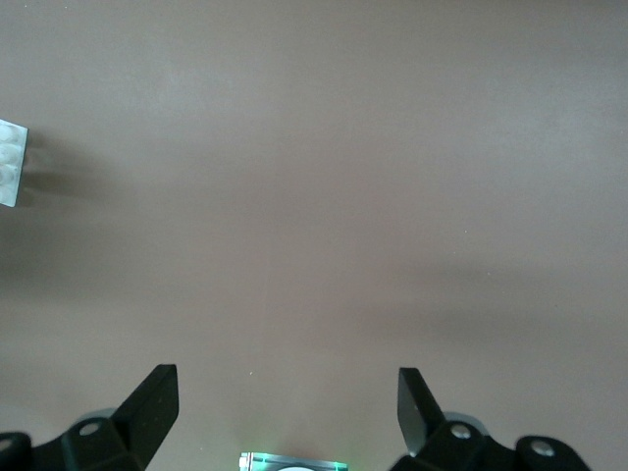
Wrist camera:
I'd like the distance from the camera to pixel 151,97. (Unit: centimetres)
roughly 56.5 centimetres
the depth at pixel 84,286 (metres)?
roughly 0.627 metres
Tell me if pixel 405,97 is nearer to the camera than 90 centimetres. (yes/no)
yes
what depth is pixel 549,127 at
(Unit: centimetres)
roughly 55.8 centimetres
